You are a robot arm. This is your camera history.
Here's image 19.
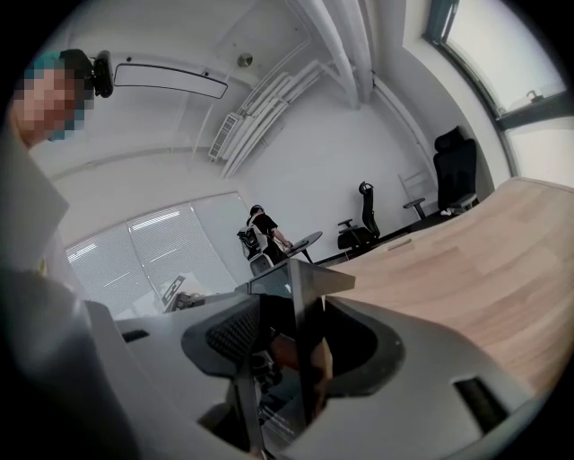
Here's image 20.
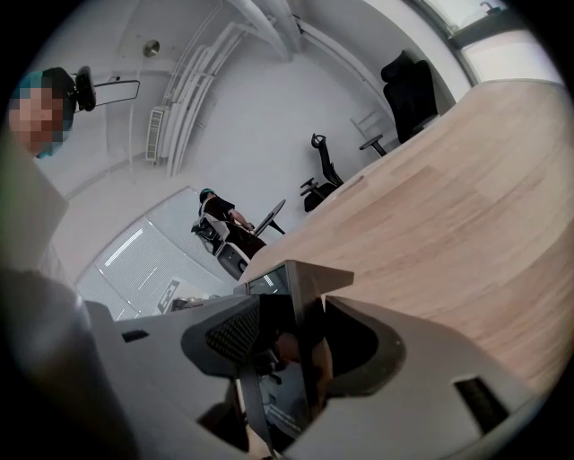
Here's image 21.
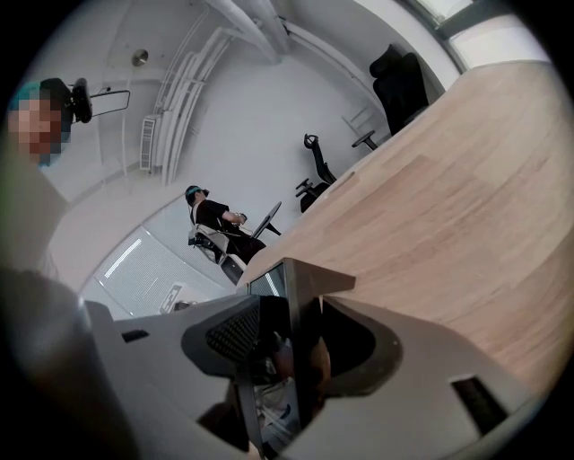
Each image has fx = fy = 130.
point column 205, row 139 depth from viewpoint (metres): 1.94
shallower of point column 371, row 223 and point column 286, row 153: point column 371, row 223
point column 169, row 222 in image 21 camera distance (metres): 1.96
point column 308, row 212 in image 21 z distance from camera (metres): 0.51
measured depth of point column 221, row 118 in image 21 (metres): 1.71
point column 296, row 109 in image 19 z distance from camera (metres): 2.01
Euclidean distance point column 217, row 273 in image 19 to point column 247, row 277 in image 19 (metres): 0.54
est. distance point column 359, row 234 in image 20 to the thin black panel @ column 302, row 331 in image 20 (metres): 0.22
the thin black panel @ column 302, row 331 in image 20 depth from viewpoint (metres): 0.08
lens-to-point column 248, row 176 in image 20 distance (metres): 2.26
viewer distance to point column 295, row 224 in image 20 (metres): 2.58
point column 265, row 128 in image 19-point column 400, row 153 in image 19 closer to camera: point column 400, row 153 in image 19
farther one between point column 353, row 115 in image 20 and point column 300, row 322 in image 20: point column 353, row 115 in image 20
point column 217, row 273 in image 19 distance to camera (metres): 2.03
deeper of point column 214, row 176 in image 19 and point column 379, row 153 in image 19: point column 214, row 176 in image 19
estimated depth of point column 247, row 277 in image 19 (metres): 2.34
